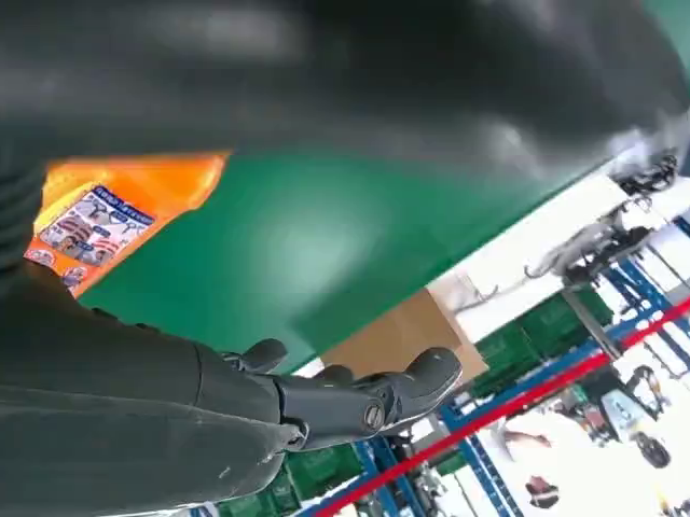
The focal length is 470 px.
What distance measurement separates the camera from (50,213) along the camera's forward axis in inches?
10.10

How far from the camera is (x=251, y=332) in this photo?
58.9cm

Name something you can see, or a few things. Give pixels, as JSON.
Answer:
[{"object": "bottle", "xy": [116, 210]}]

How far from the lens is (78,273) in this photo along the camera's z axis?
294 millimetres

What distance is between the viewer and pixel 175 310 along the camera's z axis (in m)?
0.484
